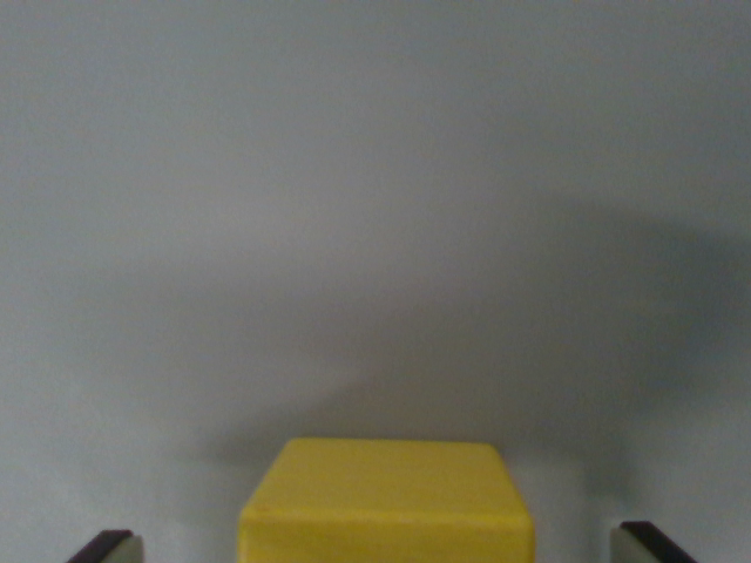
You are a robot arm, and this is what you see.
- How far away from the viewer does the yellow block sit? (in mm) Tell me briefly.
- 115 mm from the camera.
